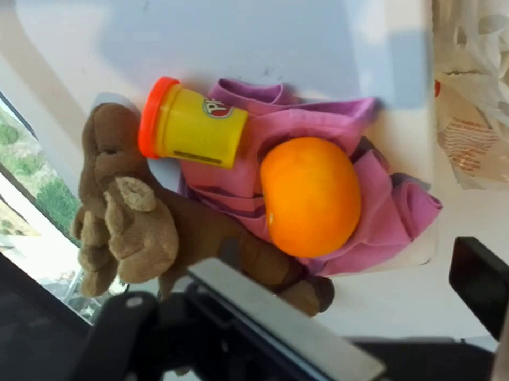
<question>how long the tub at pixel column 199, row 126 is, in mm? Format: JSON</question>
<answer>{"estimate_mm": 58}</answer>
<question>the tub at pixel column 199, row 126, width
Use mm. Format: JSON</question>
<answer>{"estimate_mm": 41}</answer>
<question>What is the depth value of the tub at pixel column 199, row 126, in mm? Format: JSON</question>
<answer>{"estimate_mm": 230}</answer>
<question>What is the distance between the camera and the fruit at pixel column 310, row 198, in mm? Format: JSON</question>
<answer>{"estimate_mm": 223}</answer>
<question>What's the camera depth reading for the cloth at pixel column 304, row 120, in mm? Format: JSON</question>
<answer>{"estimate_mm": 246}</answer>
